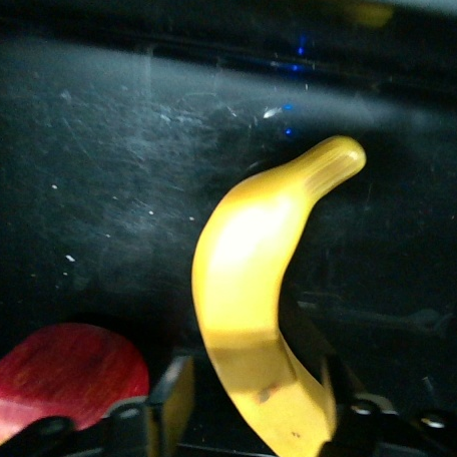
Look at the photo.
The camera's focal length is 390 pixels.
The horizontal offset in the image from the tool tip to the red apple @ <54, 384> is 8 centimetres to the left.
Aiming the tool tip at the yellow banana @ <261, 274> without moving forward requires 0 centimetres to the right and 4 centimetres up.
